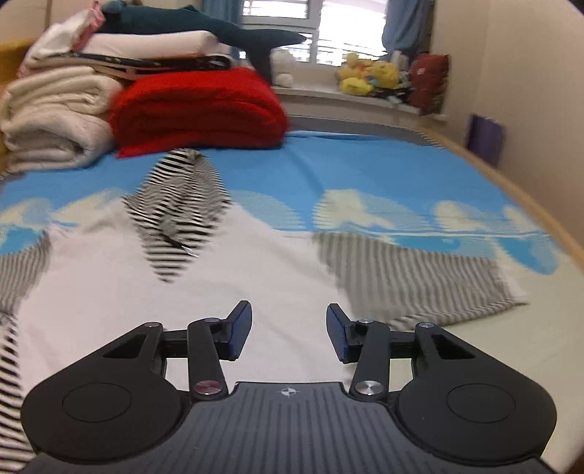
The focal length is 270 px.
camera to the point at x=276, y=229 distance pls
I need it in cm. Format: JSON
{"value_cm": 49.7}

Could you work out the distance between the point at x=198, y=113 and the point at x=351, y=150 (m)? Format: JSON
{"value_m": 0.526}

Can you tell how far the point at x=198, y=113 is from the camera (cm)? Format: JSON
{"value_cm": 72.5}

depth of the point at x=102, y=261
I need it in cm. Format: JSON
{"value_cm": 37.2}

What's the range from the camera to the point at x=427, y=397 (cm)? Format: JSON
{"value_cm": 4.9}

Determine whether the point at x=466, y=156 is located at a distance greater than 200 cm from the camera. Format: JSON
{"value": false}

